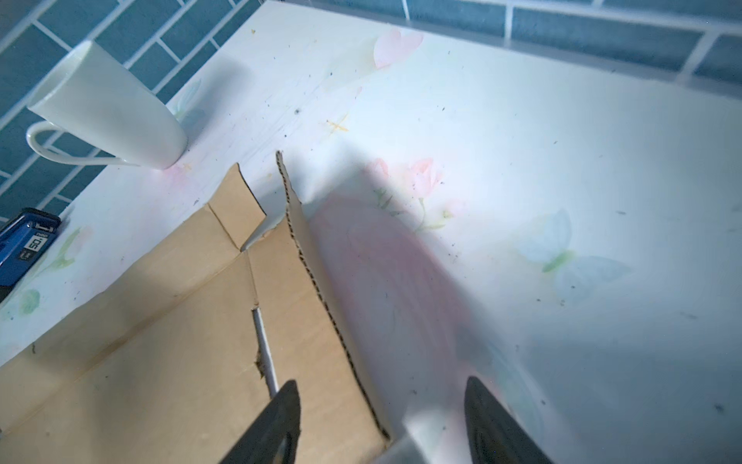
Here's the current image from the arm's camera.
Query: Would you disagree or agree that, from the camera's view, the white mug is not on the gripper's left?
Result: disagree
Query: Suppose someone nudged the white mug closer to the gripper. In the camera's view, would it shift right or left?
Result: right
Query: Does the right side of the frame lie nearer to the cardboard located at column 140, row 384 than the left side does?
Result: no
